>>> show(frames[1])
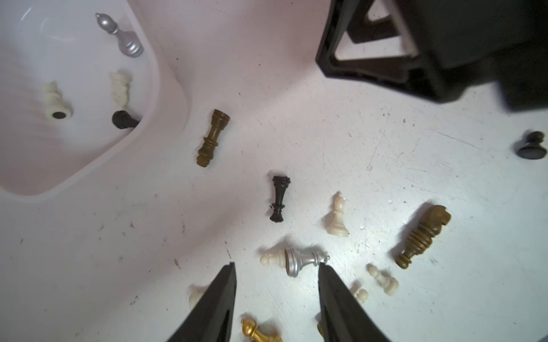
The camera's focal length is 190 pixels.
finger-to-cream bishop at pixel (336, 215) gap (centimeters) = 11.1
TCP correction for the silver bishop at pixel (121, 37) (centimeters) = 15.8 to the left; 11.2 up
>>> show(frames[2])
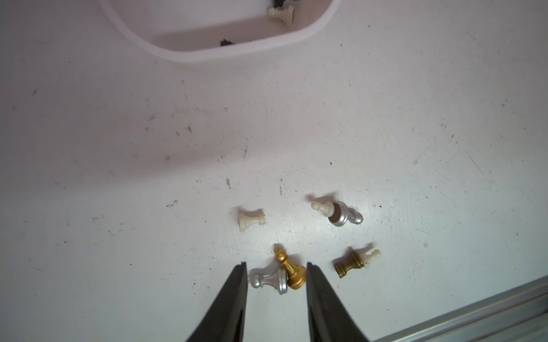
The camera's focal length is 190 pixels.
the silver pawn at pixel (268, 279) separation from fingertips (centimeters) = 12.9
